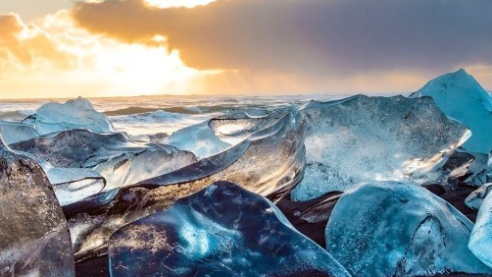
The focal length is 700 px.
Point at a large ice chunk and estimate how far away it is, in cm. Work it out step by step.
Position in the image: (216, 247)
Opposite edges: (107, 249), (340, 264)
Apparent span = sqrt((340 - 107)^2 + (264 - 249)^2) = 233 px
Real span ≈ 70.0 cm
Depth = focal length * real span / apparent span = 700 * 70.0 / 233 = 210.3 cm
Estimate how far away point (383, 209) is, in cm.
224.5
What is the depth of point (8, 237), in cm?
191.0
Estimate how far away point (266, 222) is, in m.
2.169
